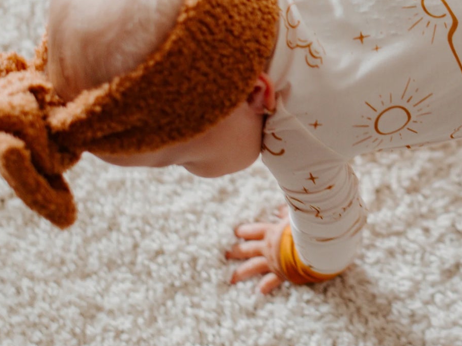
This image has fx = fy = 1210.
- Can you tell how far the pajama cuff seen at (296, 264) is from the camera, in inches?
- It's about 38.1 in away.
